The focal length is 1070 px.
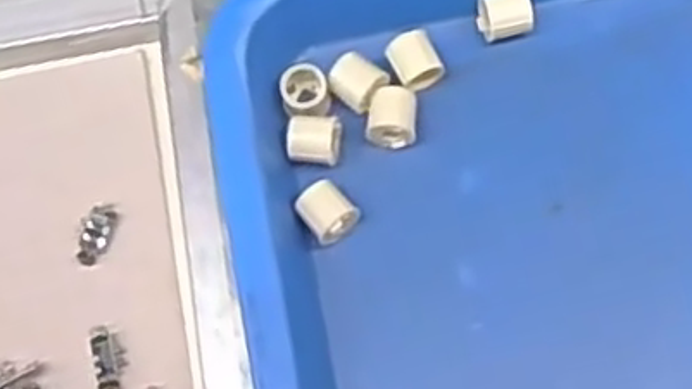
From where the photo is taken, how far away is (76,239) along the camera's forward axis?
439 millimetres

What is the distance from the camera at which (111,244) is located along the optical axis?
440mm

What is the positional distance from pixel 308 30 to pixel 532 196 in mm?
114

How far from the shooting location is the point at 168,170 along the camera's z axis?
444 millimetres

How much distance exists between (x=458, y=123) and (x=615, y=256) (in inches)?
3.27

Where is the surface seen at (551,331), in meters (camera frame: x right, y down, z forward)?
(0.081, 0.053, 0.420)

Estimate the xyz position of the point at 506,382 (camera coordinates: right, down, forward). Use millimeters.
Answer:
(62, 73, 414)

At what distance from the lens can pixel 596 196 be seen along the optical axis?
43.3 cm

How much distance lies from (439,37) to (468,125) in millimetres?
41

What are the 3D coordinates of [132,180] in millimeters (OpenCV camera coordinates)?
(-89, -6, 448)

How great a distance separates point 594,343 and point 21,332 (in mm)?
228

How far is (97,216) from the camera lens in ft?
1.45

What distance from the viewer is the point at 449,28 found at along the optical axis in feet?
1.50

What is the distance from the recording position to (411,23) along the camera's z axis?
1.496ft

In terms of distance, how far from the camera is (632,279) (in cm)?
42.4

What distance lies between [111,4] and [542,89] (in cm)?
18.4

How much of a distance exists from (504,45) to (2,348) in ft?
0.79

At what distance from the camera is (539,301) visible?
423 mm
